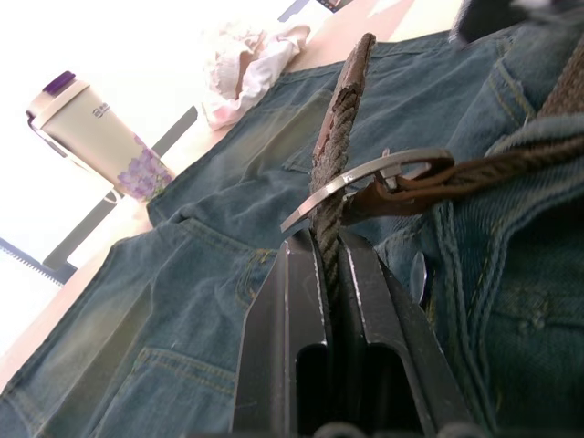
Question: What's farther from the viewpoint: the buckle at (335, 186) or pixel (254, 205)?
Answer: pixel (254, 205)

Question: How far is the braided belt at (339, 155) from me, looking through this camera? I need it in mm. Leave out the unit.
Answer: 93

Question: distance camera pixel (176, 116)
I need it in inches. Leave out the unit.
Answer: 30.5

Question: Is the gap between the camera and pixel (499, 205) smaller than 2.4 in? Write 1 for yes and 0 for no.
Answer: 0

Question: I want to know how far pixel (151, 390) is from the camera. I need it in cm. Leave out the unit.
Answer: 21.7

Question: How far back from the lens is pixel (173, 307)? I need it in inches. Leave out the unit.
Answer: 10.3

